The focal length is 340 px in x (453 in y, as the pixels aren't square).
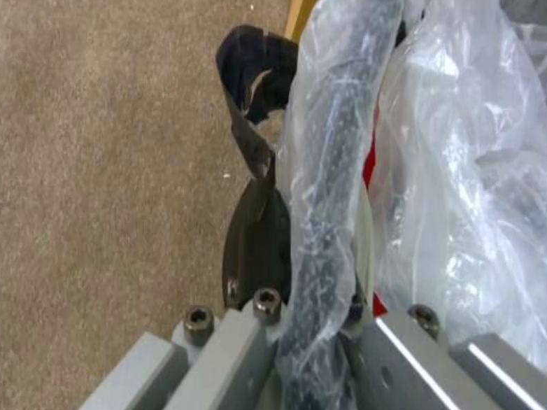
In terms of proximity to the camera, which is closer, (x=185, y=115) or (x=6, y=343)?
(x=6, y=343)

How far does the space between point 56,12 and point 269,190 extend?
42.2cm

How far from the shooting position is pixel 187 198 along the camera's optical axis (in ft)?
1.252

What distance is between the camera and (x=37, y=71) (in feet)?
1.236

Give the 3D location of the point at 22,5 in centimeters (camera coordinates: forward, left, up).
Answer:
(39.3, 30.3, 18.0)

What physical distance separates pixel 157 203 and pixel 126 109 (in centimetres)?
9.6

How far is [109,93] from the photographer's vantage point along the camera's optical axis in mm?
392

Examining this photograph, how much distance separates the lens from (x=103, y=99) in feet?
1.273

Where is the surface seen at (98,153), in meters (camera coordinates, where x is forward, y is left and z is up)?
(0.370, 0.197, 0.043)

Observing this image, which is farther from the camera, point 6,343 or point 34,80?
point 34,80

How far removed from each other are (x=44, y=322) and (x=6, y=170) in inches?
5.16

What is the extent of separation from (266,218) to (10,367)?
1.060ft

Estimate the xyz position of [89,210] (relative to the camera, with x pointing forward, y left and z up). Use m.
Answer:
(0.352, 0.197, -0.005)

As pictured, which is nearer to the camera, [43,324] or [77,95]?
[43,324]

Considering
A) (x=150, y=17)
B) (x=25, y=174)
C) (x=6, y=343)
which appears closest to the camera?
(x=6, y=343)

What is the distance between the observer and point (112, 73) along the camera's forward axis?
399 millimetres

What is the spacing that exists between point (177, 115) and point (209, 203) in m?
0.092

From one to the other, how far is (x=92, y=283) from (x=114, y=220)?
5.4cm

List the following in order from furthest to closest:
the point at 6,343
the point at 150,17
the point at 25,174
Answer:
the point at 150,17, the point at 25,174, the point at 6,343

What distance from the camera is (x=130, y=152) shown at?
380mm

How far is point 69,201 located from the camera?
350 mm

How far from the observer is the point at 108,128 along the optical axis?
38.1 centimetres

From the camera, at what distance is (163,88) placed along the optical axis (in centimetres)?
41.0
